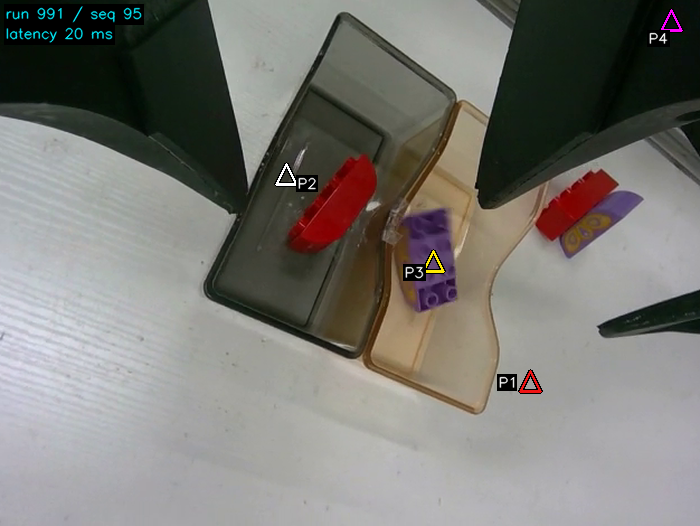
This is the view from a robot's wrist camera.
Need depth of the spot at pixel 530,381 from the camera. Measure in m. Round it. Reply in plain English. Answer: Estimated at 0.34 meters.
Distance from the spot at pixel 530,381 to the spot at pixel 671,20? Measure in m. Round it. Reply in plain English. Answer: About 0.31 meters.
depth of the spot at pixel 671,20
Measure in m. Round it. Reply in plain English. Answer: Close to 0.06 meters.
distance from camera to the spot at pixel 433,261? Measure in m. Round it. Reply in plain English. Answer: Close to 0.28 meters.
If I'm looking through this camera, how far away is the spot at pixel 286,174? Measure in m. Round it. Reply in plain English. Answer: The camera is 0.27 meters from the spot at pixel 286,174.
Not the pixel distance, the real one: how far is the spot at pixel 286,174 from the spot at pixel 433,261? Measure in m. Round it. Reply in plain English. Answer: I'd say 0.11 meters.
